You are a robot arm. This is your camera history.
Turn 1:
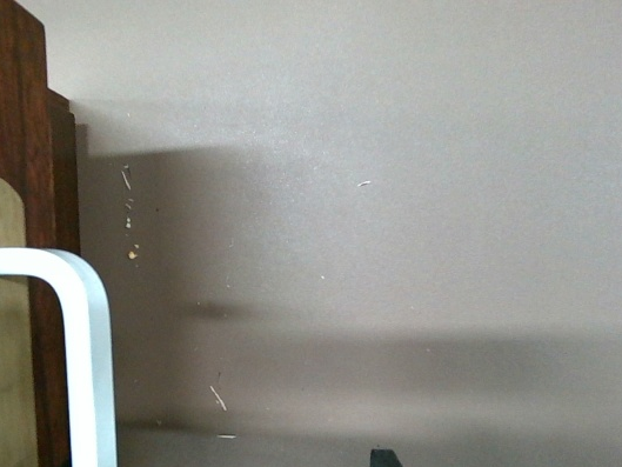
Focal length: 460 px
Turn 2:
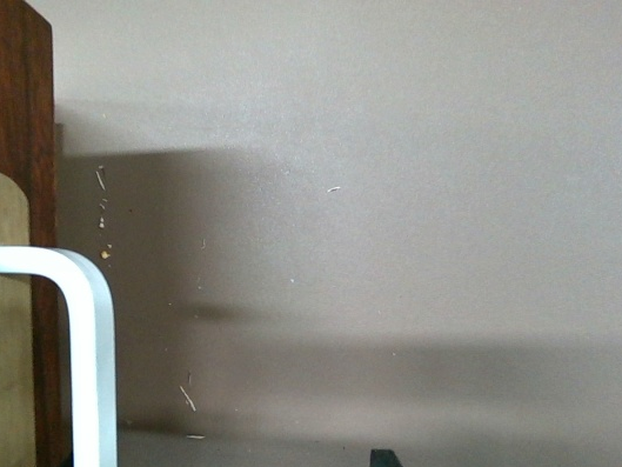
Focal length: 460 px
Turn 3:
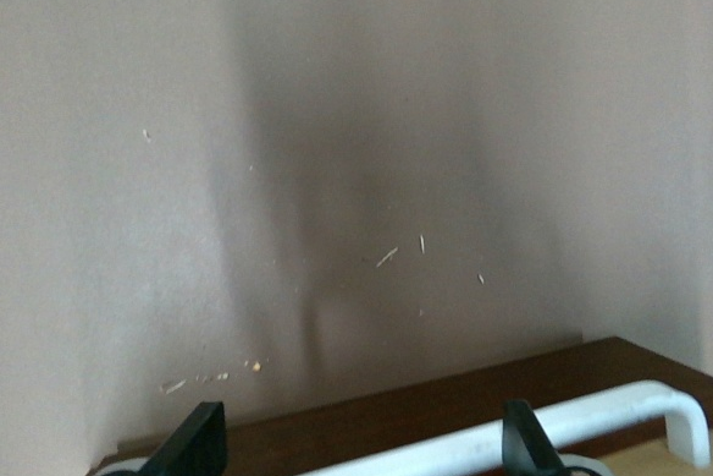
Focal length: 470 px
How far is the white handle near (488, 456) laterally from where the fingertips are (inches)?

Right 1.9 inches.

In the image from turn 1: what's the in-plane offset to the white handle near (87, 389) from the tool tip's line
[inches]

Left 1.5 inches; up 1.5 inches.

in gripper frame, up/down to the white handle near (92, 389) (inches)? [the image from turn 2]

Up 1.5 inches.

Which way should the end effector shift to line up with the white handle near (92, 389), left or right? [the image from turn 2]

Left.

